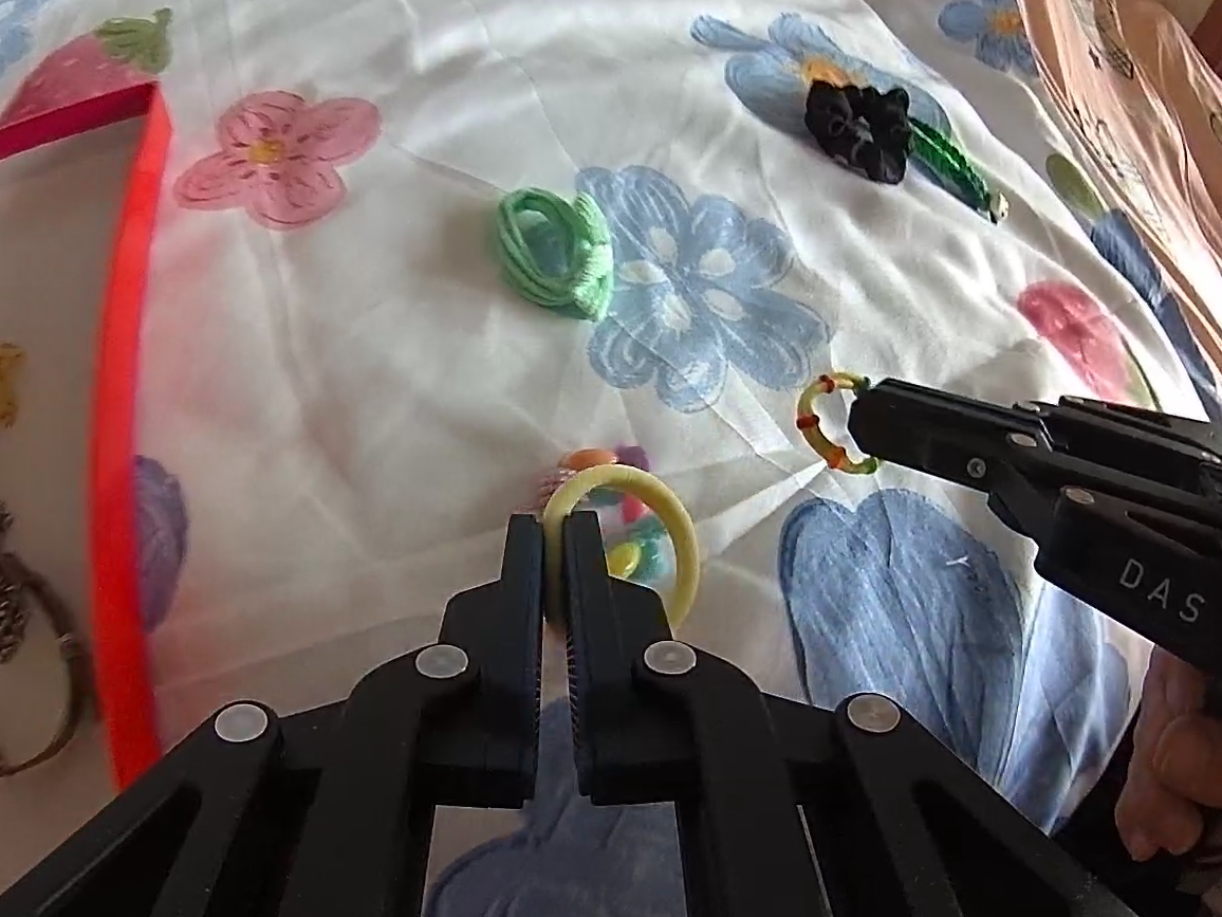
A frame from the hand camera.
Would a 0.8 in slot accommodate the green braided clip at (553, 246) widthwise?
Nope.
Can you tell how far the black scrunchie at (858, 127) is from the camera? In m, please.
I'd estimate 0.288 m.
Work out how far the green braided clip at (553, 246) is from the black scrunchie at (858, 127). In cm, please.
That's roughly 19.0 cm.
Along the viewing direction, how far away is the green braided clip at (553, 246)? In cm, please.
Around 21.5 cm.
